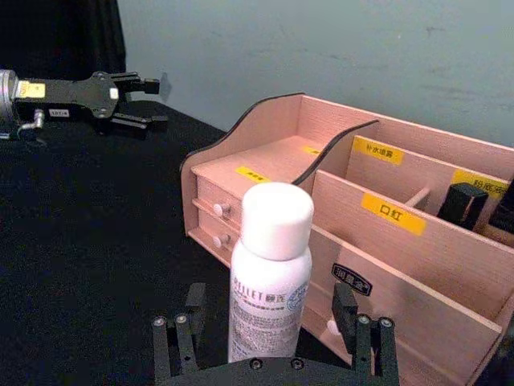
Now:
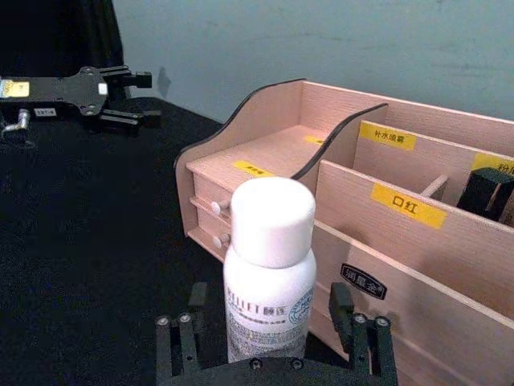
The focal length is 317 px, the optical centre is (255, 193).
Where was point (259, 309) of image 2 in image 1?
[261, 296]
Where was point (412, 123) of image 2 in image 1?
[400, 139]
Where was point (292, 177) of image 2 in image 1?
[292, 183]
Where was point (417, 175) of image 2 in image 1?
[403, 187]
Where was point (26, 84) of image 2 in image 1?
[42, 85]
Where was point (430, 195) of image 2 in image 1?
[414, 205]
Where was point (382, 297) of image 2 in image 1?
[368, 294]
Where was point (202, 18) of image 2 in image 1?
[207, 29]
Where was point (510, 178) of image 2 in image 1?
[483, 193]
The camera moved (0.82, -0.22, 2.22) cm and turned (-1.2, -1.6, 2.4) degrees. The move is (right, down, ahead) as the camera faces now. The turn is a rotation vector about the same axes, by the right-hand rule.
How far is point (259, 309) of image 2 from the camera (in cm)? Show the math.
Match in image 1: (261, 296)
Lens distortion: small
With the camera's turn undone = (261, 296) rotated by (1.2, 1.6, -2.4) degrees = (274, 288)
Parallax in y = 288 − 309 = -21 px
Pixels from centre = 288 − 193 = 95 px
Depth = (focal length × move down − pixels from centre × move ahead) / parallax = (317 × (-0.22) − 95 × 2.22) / (-21) = (-69.74 − 210.9) / (-21) = -280.64 / (-21) = 13.4 cm
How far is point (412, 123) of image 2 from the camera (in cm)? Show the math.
Match in image 1: (400, 139)
Lens distortion: small
With the camera's turn undone = (400, 139) rotated by (1.2, 1.6, -2.4) degrees = (409, 125)
Parallax in x = 409 − 412 = -3 px, too small to triangulate
Depth ≈ 30.3 cm
